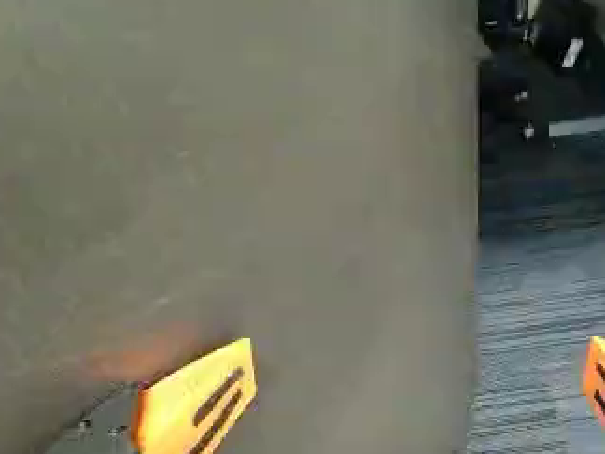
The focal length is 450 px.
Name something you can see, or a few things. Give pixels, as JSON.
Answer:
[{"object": "door", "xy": [131, 64]}]

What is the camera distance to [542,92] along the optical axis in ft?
6.64

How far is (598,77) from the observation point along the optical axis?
2.02 meters

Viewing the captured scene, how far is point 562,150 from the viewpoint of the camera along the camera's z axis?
63.94 inches

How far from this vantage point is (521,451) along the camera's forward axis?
2.791ft

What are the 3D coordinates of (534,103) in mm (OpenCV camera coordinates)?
(1101, -599, 1964)

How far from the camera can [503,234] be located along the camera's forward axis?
135.5 centimetres

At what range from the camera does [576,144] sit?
64.21 inches

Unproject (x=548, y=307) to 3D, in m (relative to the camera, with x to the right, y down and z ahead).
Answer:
(0.669, 0.220, 1.100)

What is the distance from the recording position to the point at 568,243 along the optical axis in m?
1.25

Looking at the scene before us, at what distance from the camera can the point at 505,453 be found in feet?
2.82
